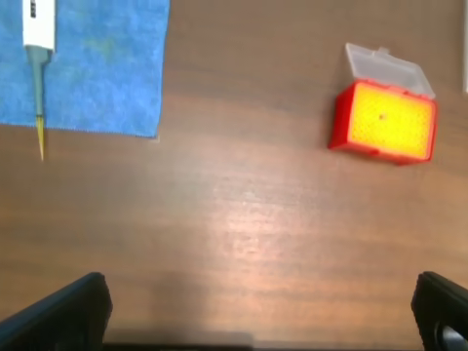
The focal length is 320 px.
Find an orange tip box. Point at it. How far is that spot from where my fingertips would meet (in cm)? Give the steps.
Where the fingertips would meet: pixel (254, 293), depth ~ 9.6 cm
Orange tip box: pixel (384, 118), depth ~ 41.0 cm
Ahead = object depth - fingertip depth = 41.0 - 9.6 = 31.4 cm
Right of the fingertips ~ 17.0 cm
Down from the fingertips ~ -11.1 cm
Distance = sqrt(ahead**2 + right**2 + down**2) = sqrt(31.4**2 + 17.0**2 + (-11.1)**2) = 37.4 cm
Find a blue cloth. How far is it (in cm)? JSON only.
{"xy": [102, 81], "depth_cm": 39.3}
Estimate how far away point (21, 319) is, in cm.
7.0
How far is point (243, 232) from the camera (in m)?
0.415
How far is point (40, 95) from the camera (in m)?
0.373
